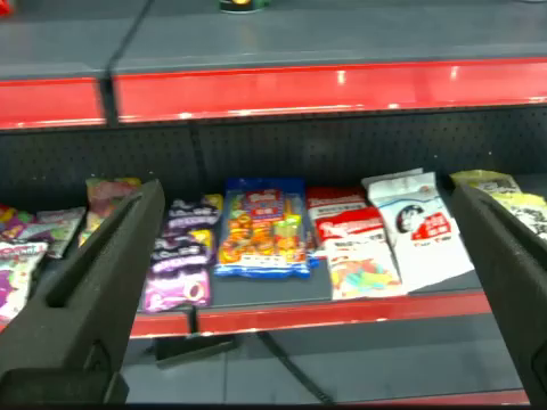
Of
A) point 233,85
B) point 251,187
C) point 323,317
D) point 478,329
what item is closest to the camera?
point 233,85

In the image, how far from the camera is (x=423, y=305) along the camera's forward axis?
632 mm

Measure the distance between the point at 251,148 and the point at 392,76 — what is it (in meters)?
0.445

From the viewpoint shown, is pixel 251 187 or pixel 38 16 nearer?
pixel 38 16

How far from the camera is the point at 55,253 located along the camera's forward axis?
0.715 m

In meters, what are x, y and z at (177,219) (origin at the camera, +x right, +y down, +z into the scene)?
(-0.190, 0.029, 0.737)

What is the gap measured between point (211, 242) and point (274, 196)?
6.05 inches

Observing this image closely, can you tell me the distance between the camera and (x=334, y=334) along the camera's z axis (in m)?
0.979

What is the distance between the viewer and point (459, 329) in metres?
0.985

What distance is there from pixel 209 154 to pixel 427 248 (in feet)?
1.482

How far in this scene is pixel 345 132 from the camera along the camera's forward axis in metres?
0.729

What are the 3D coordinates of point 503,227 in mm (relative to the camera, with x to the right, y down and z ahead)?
(66, 6, 104)

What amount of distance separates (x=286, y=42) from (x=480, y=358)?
958mm

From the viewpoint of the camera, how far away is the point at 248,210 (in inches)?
28.17

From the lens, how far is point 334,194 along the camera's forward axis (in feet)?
2.576

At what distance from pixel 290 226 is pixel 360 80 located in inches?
15.78

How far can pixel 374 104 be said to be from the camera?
0.331 meters

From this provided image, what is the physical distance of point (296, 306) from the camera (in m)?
0.618

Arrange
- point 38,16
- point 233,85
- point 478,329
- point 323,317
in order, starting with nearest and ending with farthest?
point 233,85, point 38,16, point 323,317, point 478,329

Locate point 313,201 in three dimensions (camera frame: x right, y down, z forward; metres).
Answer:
(0.083, -0.007, 0.770)

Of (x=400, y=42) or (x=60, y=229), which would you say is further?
(x=60, y=229)

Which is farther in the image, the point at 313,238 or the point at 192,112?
the point at 313,238

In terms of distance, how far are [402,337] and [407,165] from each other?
0.476 metres
